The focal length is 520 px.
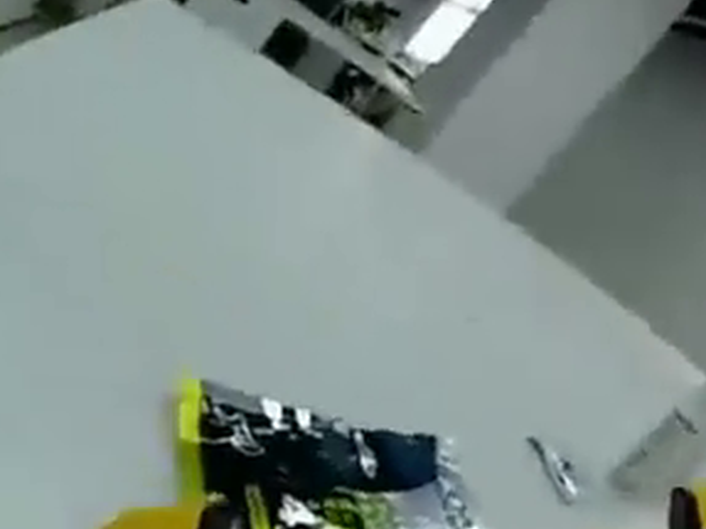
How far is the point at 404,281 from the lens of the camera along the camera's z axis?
1.510 ft

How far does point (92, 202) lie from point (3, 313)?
0.105 meters

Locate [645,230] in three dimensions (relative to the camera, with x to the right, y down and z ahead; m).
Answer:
(1.730, -0.207, 2.752)

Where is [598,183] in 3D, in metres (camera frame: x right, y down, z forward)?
(1.640, -0.552, 3.201)

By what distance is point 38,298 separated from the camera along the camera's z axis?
0.627 ft

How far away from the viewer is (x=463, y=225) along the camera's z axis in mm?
808

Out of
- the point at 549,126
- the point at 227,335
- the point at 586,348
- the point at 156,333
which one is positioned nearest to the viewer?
the point at 156,333

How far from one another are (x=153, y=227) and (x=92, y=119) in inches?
4.57

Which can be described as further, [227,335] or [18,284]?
[227,335]

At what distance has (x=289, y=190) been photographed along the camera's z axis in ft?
1.498

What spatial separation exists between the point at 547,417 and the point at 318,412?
251 mm

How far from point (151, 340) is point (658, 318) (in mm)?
2853

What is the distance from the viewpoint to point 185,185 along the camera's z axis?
13.69 inches

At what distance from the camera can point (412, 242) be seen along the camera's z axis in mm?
563

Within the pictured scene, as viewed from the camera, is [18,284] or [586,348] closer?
[18,284]

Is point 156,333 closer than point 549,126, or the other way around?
point 156,333

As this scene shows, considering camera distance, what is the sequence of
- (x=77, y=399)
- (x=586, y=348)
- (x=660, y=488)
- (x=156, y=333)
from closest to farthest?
(x=77, y=399) < (x=156, y=333) < (x=660, y=488) < (x=586, y=348)

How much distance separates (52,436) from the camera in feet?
0.495

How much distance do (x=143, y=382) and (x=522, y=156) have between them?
288.2 centimetres

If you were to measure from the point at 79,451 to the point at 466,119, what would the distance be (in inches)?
107.26

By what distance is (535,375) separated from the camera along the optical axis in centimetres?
47.5

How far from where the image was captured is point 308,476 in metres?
0.212

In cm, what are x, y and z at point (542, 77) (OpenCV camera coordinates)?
(99.7, -101.8, 255.6)
